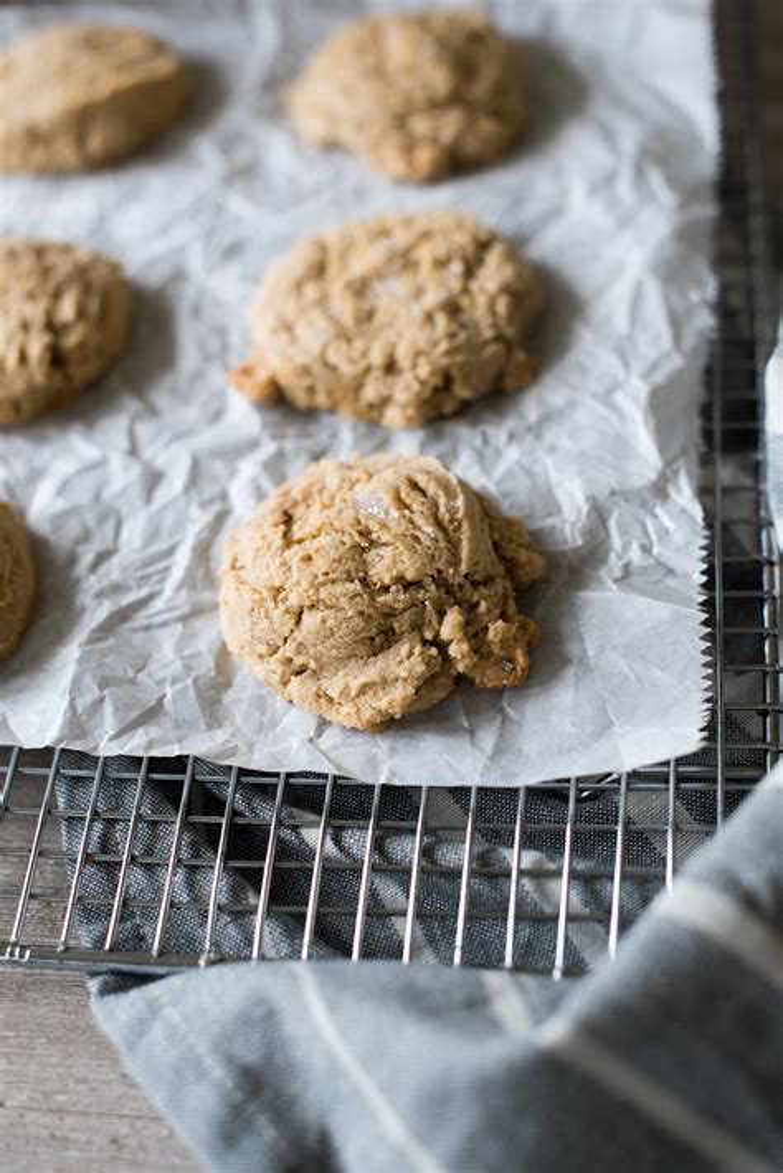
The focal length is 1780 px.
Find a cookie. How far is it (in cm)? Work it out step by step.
Pixel: (379, 588)
Edges: (220, 598), (540, 575)
Span in the image = √((540 − 220)² + (598 − 575)²) = 321 px
Real span ≈ 7.3 cm
Depth = focal length × real span ÷ span in the image = 1780 × 7.3 ÷ 321 = 40.5 cm
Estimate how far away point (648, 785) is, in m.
0.389
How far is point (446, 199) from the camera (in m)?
0.503
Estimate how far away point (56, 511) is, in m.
0.449
